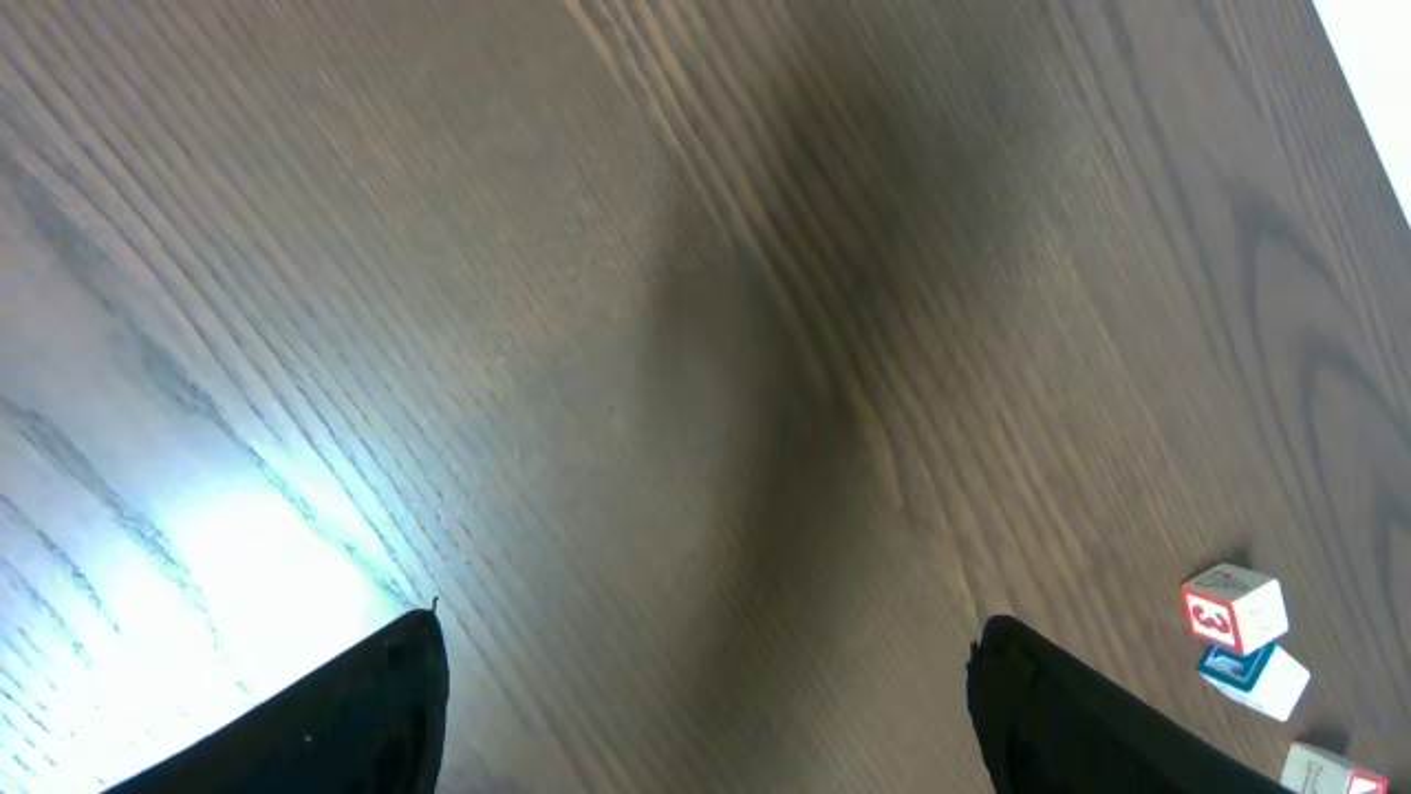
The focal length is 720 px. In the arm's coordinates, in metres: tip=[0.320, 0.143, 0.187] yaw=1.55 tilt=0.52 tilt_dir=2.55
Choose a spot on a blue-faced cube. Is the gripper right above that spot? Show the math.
Blue-faced cube: pixel (1262, 680)
Where the gripper would land: (560, 468)
Gap right in the picture ≈ 0.341 m
Gap up in the picture ≈ -0.110 m
Picture right, in the arm's axes = (cos(yaw), sin(yaw)) = (cos(1.55), sin(1.55)) = (0.021, 1.000)
Picture up, in the arm's axes = (-sin(yaw), cos(yaw)) = (-1.000, 0.021)
Move = gap right × picture right + gap up × picture up = 0.341 × (0.021, 1.000) + (-0.110) × (-1.000, 0.021) = (0.117, 0.339) m
New position = tip + move = (0.320, 0.143) + (0.117, 0.339) = (0.437, 0.482) m
Length of the move = √(0.117² + 0.339²) = 0.359 m
Lined up (within 0.02 m)? 0.359 ≥ 0.02, so no
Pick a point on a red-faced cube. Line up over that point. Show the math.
Red-faced cube: pixel (1231, 596)
Where the gripper would land: (560, 468)
Gap right in the picture ≈ 0.325 m
Gap up in the picture ≈ -0.068 m
Picture right, in the arm's axes = (cos(yaw), sin(yaw)) = (cos(1.55), sin(1.55)) = (0.021, 1.000)
Picture up, in the arm's axes = (-sin(yaw), cos(yaw)) = (-1.000, 0.021)
Move = gap right × picture right + gap up × picture up = 0.325 × (0.021, 1.000) + (-0.068) × (-1.000, 0.021) = (0.075, 0.324) m
New position = tip + move = (0.320, 0.143) + (0.075, 0.324) = (0.395, 0.467) m
Length of the move = √(0.075² + 0.324²) = 0.333 m
Lined up before the move (within 0.02 m)? 0.333 ≥ 0.02, so no
